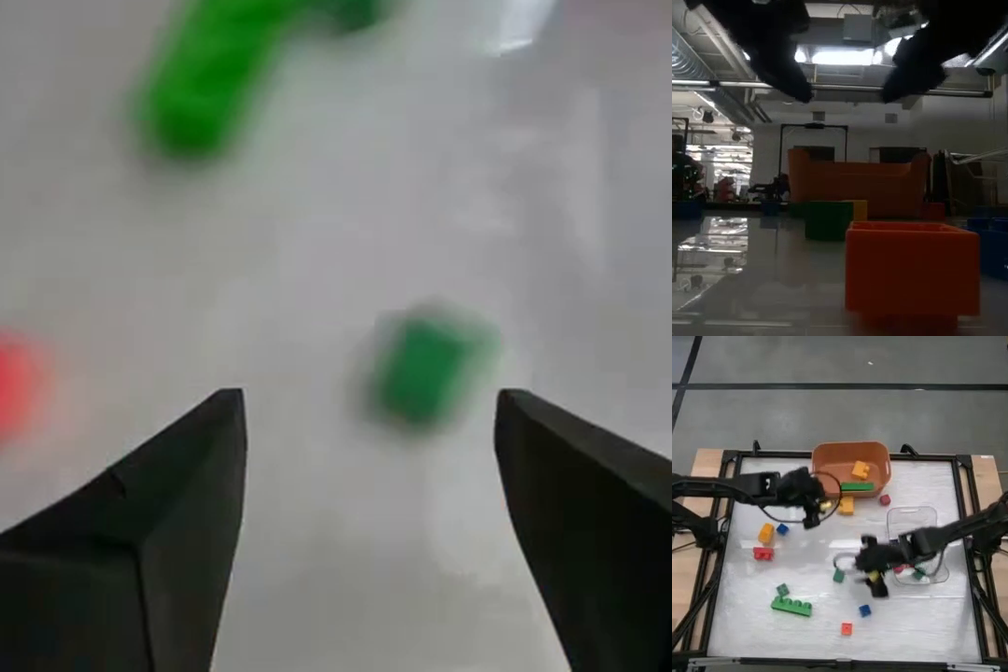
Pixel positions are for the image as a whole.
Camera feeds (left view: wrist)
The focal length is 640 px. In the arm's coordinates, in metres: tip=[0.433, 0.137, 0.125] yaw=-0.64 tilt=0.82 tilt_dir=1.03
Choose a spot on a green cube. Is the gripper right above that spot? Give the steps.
Green cube: pixel (428, 367)
Spot straight below the gripper: (380, 531)
Error right in the image ≈ 0.017 m
Error up in the image ≈ 0.045 m
Image right, in the arm's axes = (cos(yaw), sin(yaw)) = (cos(-0.64), sin(-0.64)) = (0.802, -0.597)
Image up, in the arm's axes = (-sin(yaw), cos(yaw)) = (0.597, 0.802)
Move = error right × image right + error up × image up = 0.017 × (0.802, -0.597) + 0.045 × (0.597, 0.802) = (0.040, 0.026) m
Target = tip + move = (0.433, 0.137) + (0.040, 0.026) = (0.473, 0.163) m
Distance to move = √(0.040² + 0.026²) = 0.048 m
Lined up (within 0.02 m)? 0.048 ≥ 0.02, so no
